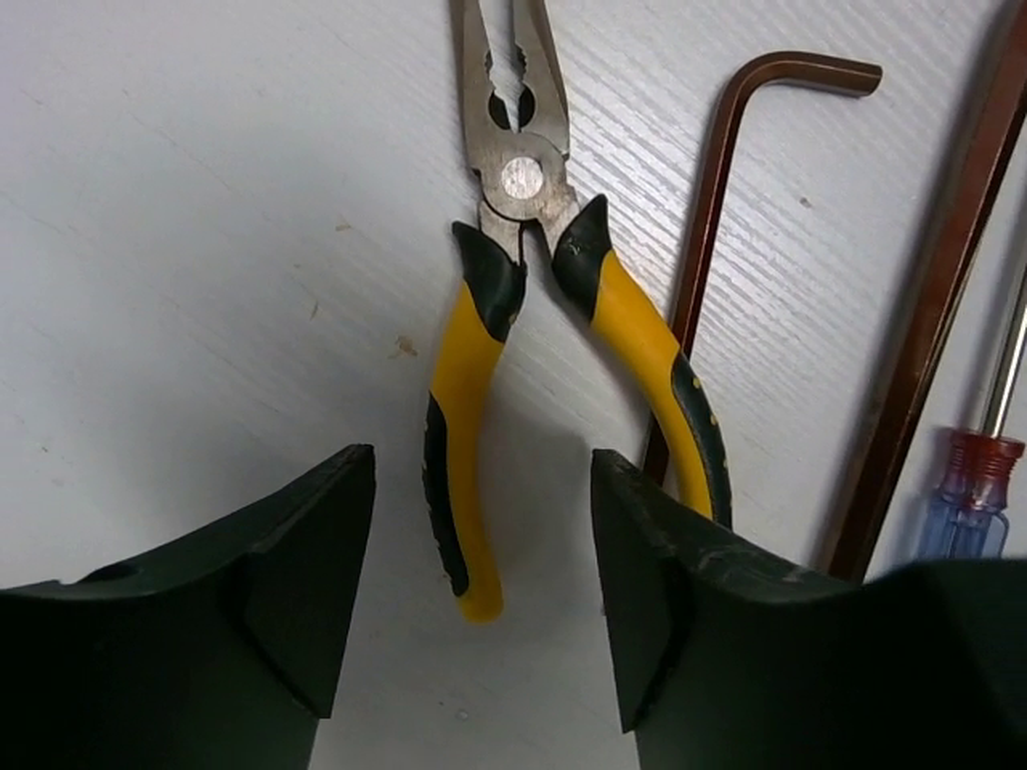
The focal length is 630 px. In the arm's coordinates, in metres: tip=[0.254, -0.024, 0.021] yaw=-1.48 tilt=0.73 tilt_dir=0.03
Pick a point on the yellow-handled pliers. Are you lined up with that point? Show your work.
Yellow-handled pliers: pixel (462, 369)
Where the gripper would land if it went straight down: (478, 458)
Error right in the image ≈ -0.003 m
Error up in the image ≈ 0.022 m
Image right, in the arm's axes = (cos(yaw), sin(yaw)) = (cos(-1.48), sin(-1.48)) = (0.091, -0.996)
Image up, in the arm's axes = (-sin(yaw), cos(yaw)) = (0.996, 0.091)
Move = error right * image right + error up * image up = -0.003 * (0.091, -0.996) + 0.022 * (0.996, 0.091) = (0.022, 0.005) m
New position = tip + move = (0.254, -0.024) + (0.022, 0.005) = (0.276, -0.019) m
Length of the move = sqrt(0.022^2 + 0.005^2) = 0.023 m
Lined up (within 0.02 m)? 0.023 >= 0.02, so no
